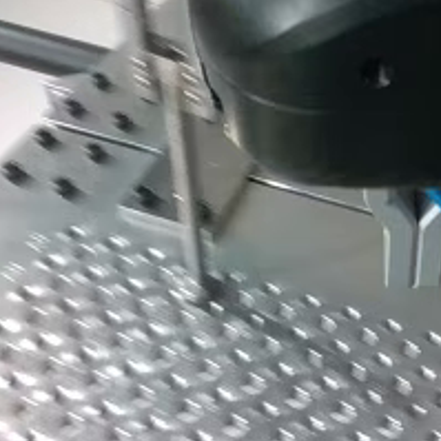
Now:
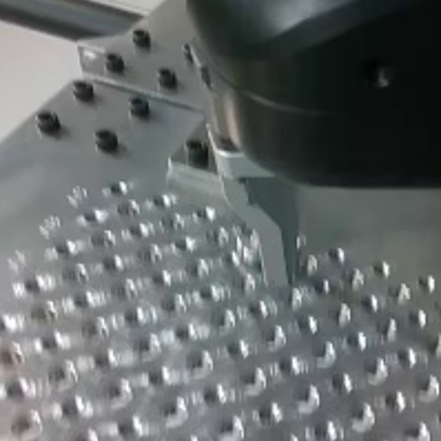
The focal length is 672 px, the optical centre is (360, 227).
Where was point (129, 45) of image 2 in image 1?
[90, 88]
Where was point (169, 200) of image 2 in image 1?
[121, 242]
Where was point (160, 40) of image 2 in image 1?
[119, 81]
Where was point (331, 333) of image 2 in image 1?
[258, 364]
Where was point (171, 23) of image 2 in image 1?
[130, 64]
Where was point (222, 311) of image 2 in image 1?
[158, 347]
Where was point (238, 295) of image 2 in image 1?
[174, 332]
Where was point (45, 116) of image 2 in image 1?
[9, 166]
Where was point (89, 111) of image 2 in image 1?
[50, 158]
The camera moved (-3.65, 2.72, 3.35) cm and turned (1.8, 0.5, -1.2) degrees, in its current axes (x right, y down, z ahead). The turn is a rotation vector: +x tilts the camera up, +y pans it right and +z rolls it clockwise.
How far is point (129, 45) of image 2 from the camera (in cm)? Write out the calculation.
Match in image 1: (90, 88)
Lens distortion: small
Without the rotation = (90, 88) rotated by (-1.8, -0.5, 1.2) degrees = (88, 104)
Parallax in y = 104 − 45 = 59 px
Pixels from centre = 104 − 227 = -123 px
Depth = (focal length × move down − pixels from centre × move ahead) / parallax = (672 × 2.72 − (-123) × 3.35) / 59 = (1827.84 − (-412.05)) / 59 = 2239.89 / 59 = 38.0 cm
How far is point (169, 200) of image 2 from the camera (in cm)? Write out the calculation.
Match in image 1: (121, 242)
Lens distortion: small
Without the rotation = (121, 242) rotated by (-1.8, -0.5, 1.2) degrees = (114, 258)
Parallax in y = 258 − 200 = 58 px
Pixels from centre = 258 − 227 = 31 px
Depth = (focal length × move down − pixels from centre × move ahead) / parallax = (672 × 2.72 − 31 × 3.35) / 58 = (1827.84 − 103.85) / 58 = 1723.99 / 58 = 29.7 cm
